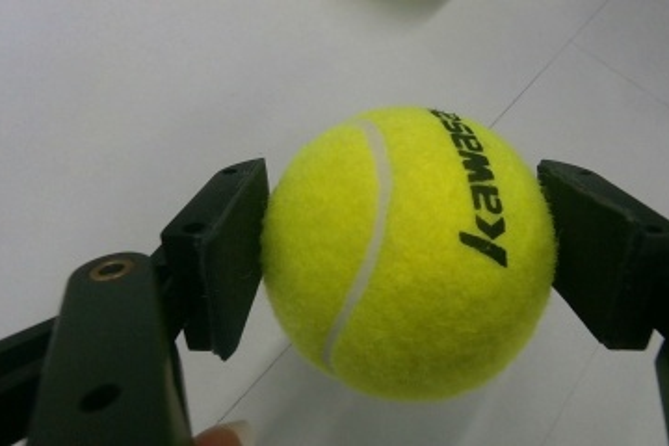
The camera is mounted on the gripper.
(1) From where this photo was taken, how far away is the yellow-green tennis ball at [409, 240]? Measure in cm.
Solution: 6
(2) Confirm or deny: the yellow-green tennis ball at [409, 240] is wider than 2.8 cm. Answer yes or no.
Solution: yes
